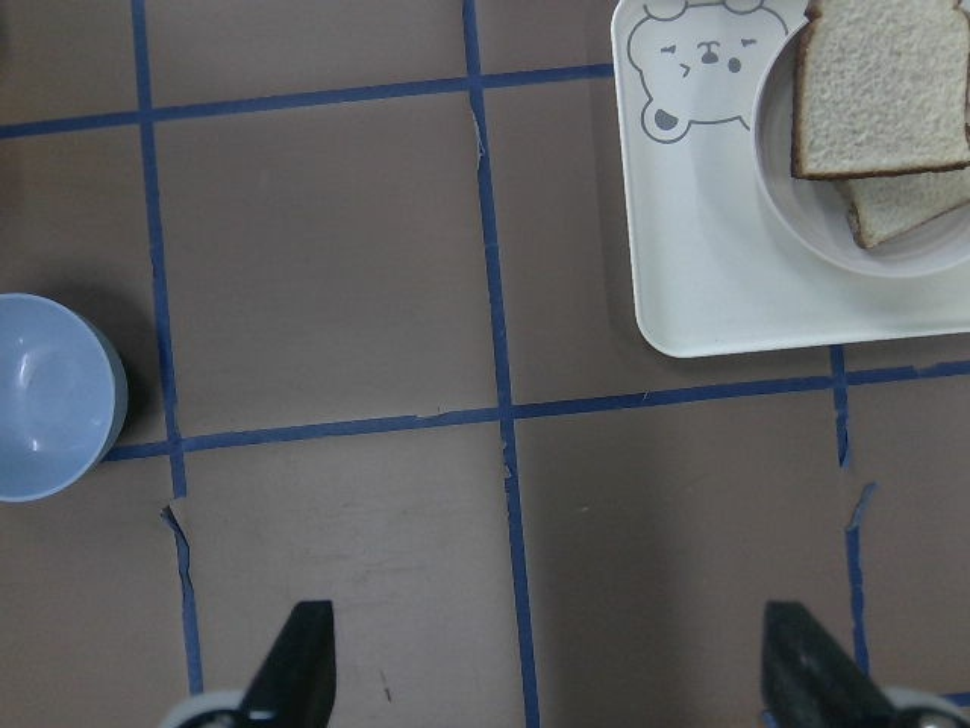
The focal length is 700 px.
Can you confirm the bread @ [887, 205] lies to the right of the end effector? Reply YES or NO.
YES.
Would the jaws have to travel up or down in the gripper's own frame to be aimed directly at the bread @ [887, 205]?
up
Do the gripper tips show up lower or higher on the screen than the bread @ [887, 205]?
Lower.
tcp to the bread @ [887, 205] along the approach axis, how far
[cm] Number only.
34.3
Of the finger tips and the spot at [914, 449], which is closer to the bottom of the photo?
The finger tips.
